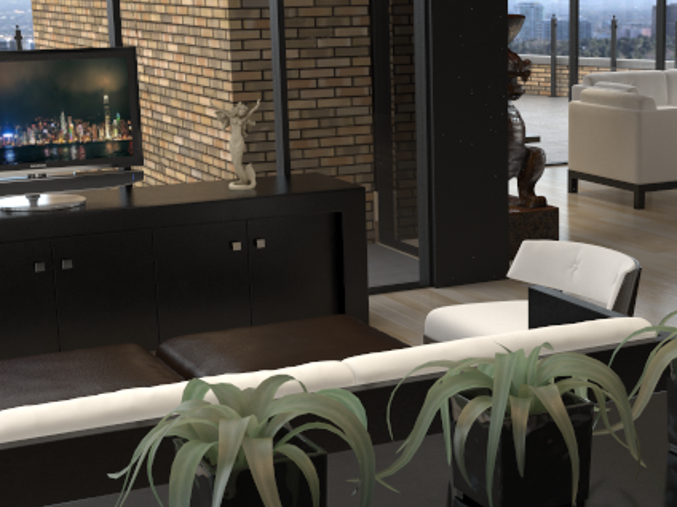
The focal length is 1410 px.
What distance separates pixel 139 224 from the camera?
6618 mm

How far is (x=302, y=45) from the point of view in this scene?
25.0 feet

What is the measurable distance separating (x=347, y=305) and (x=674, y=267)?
242cm

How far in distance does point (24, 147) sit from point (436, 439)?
4.78 meters

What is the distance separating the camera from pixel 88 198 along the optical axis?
22.6 feet

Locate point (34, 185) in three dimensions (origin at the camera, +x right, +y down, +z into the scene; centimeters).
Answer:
(-139, -31, 671)

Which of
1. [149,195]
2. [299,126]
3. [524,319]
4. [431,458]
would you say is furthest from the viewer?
[299,126]

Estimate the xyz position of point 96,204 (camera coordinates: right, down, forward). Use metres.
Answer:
(-1.11, -0.22, 6.69)

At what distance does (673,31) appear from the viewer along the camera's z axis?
13.3 metres

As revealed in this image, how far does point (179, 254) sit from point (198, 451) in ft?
17.0

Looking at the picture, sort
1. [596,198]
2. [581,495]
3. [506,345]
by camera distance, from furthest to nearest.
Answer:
[596,198] → [506,345] → [581,495]

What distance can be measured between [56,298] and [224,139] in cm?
141

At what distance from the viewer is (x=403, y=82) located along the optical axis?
7.90m

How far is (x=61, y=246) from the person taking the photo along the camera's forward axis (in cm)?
658

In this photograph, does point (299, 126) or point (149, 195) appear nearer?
point (149, 195)

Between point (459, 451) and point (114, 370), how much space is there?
314 centimetres

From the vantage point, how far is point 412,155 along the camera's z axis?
799 cm

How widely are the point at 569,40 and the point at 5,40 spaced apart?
7.00m

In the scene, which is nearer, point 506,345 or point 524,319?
point 506,345

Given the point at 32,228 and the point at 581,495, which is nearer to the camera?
the point at 581,495

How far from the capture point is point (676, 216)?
402 inches

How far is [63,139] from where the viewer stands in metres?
6.72

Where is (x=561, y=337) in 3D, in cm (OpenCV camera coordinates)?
(62, 23, 389)
